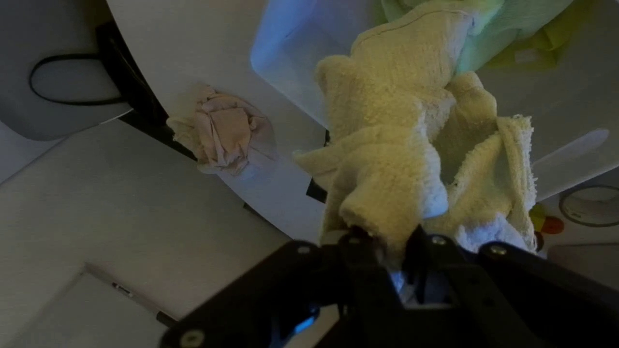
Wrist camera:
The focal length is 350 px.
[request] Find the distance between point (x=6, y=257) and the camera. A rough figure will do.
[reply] 168 cm
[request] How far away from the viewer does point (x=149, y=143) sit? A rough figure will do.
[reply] 219 cm
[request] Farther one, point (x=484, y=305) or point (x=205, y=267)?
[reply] point (x=205, y=267)
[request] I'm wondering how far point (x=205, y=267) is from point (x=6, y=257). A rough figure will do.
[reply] 91 cm
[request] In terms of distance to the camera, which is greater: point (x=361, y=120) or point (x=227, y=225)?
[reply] point (x=227, y=225)
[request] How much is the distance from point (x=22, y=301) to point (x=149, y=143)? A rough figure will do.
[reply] 102 cm
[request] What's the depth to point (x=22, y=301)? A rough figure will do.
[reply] 159 cm
